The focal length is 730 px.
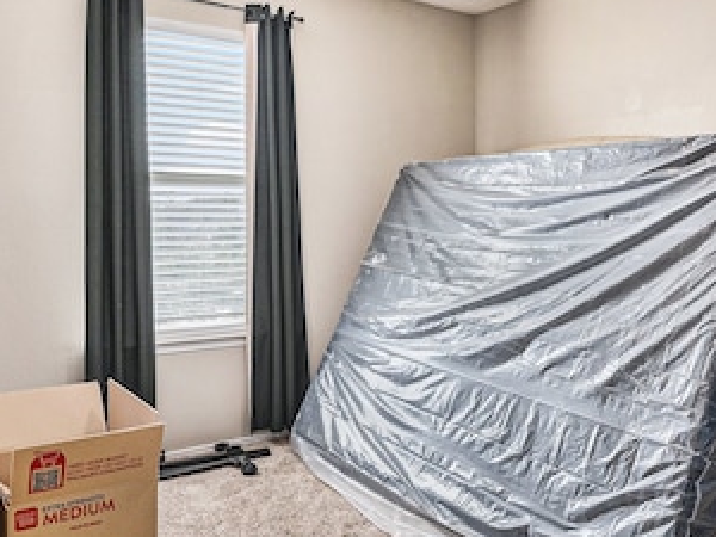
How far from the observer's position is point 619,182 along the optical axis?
8.95 feet

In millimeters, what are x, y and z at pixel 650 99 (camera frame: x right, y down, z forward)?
(1459, -843, 3440)

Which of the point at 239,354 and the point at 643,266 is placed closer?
the point at 643,266

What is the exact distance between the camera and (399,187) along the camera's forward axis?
4.08 m

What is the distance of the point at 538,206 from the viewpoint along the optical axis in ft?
10.1

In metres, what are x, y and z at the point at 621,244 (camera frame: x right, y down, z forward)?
(0.98, -0.09, 2.62)

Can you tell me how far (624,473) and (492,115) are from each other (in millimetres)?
2692

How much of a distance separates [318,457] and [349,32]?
2259 mm

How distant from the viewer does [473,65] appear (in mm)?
4551

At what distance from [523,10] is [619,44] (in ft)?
2.61

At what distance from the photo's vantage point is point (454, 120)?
4497 mm

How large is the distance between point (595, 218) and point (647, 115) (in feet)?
3.33

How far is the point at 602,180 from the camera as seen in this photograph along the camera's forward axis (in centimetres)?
282

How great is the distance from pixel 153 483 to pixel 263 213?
5.84ft

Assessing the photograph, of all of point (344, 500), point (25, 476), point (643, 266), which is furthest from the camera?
point (344, 500)

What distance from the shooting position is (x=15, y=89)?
3.28m

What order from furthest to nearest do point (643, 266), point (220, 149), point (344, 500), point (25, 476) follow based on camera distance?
point (220, 149) → point (344, 500) → point (643, 266) → point (25, 476)

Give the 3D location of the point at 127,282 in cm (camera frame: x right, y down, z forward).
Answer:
(-101, 5, 348)

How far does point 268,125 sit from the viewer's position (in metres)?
3.78

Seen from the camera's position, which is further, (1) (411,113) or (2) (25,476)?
(1) (411,113)

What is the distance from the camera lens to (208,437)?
12.5ft

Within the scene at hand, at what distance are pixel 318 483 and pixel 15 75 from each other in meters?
2.17

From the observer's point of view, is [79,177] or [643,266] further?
[79,177]
